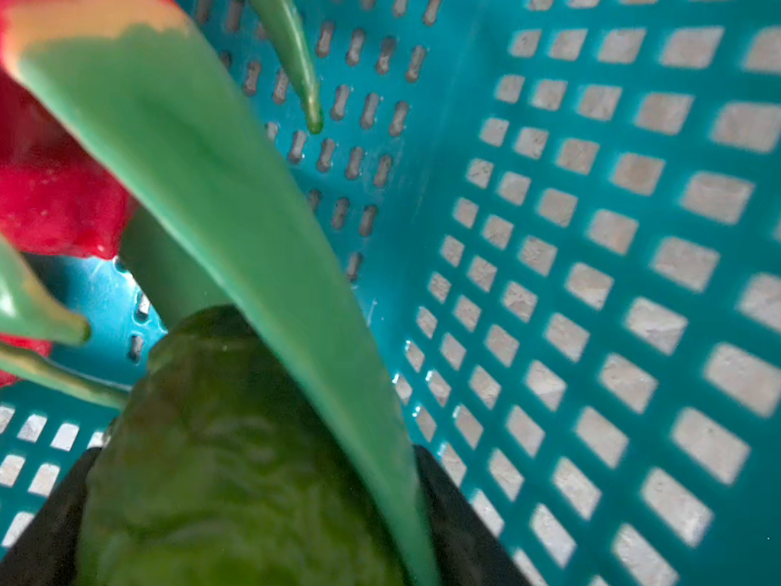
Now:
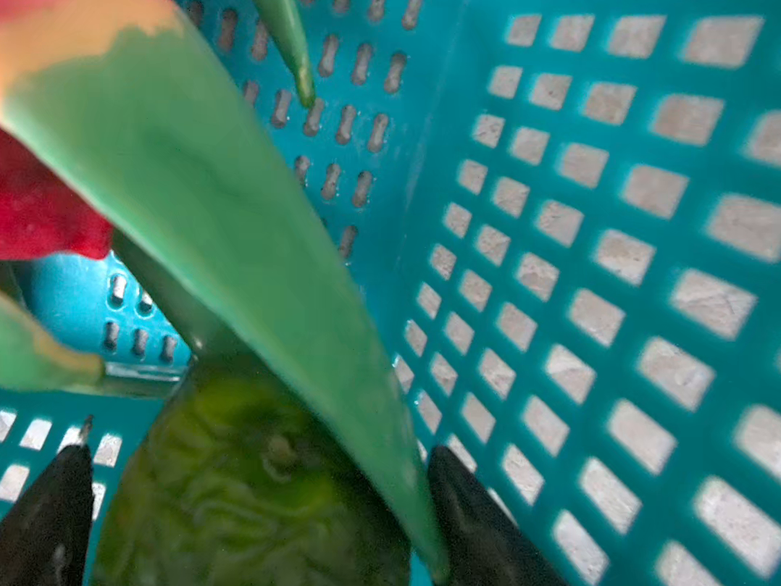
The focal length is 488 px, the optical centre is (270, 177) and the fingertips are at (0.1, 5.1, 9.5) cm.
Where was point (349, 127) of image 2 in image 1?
[357, 165]
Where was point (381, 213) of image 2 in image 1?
[386, 239]
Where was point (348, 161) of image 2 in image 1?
[356, 195]
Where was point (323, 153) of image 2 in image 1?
[334, 187]
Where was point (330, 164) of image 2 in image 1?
[339, 197]
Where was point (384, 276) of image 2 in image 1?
[387, 297]
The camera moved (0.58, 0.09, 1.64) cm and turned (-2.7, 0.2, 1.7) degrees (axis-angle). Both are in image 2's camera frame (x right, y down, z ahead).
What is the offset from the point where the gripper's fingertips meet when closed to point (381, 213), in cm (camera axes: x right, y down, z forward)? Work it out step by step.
Same point in image 1: (386, 239)
Lens distortion: small
Corrected for the turn = (386, 239) rotated by (2.7, -0.2, -1.7) degrees = (385, 212)
Shift in x = 385 - 381 = 4 px, too small to triangulate
Depth by eye: about 15.8 cm
Right of the camera = (x - centre x) * depth / focal length = (381 - 270) * 15.8 / 488 = 3.6 cm
Down from the camera = (y - centre y) * depth / focal length = (213 - 177) * 15.8 / 488 = 1.2 cm
From the fingertips = (right, down, depth) - fingertips = (3.6, 1.2, 15.8) - (0.1, 5.1, 9.5) = (3.5, -3.9, 6.3) cm
If I closed now, would that point be between the fingertips? no
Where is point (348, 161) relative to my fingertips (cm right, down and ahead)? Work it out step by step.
Same point in image 1: (356, 195)
Lens distortion: small
Corrected for the turn = (356, 195) rotated by (2.7, -0.2, -1.7) degrees = (354, 169)
Shift in y = 169 - 161 = 8 px, too small to triangulate
Depth by eye: about 15.3 cm
Right of the camera = (x - centre x) * depth / focal length = (348 - 270) * 15.3 / 488 = 2.4 cm
Down from the camera = (y - centre y) * depth / focal length = (161 - 177) * 15.3 / 488 = -0.5 cm
From the fingertips = (right, down, depth) - fingertips = (2.4, -0.5, 15.3) - (0.1, 5.1, 9.5) = (2.3, -5.6, 5.8) cm
If I closed now, would that point be between the fingertips? no
